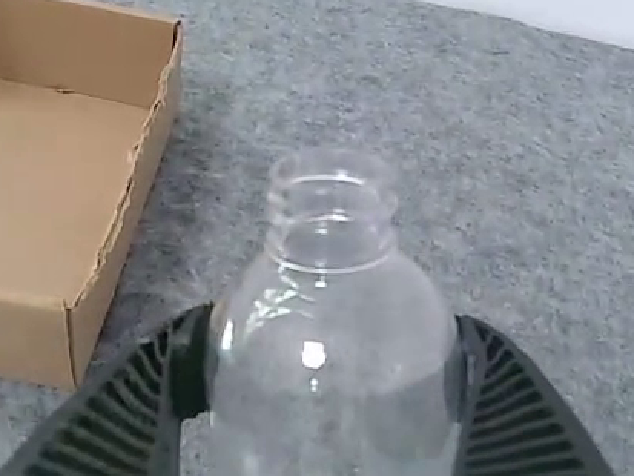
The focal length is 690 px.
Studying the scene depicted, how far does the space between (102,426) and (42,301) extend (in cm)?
16.7

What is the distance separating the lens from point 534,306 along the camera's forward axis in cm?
37.8

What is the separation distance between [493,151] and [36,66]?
11.06 inches

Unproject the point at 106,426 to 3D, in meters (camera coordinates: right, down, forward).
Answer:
(-0.028, 0.025, 0.095)

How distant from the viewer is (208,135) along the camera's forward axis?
40.6 centimetres

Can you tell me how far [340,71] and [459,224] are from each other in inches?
5.48

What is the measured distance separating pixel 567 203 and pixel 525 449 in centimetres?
36.0

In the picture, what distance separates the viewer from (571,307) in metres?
0.38

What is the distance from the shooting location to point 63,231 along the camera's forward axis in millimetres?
335

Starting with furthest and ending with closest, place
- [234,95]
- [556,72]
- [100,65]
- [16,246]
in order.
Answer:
[556,72], [234,95], [100,65], [16,246]

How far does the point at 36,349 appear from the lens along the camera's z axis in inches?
10.35

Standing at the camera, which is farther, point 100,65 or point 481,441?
point 100,65

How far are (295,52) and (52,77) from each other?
6.32 inches

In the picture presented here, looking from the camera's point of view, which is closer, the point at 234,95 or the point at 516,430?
the point at 516,430

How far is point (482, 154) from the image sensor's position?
440mm

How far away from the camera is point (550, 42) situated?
0.52 m

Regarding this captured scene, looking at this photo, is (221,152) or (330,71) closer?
(221,152)

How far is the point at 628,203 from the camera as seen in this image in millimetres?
435

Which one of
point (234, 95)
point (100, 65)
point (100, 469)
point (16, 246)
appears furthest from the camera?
point (234, 95)

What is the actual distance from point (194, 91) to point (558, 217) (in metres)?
0.24

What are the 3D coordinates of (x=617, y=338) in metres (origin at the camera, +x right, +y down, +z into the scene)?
(0.160, 0.053, 0.374)

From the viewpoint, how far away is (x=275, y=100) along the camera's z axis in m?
0.43

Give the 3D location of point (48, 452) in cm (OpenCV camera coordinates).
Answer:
(-3.4, 2.7, 8.9)
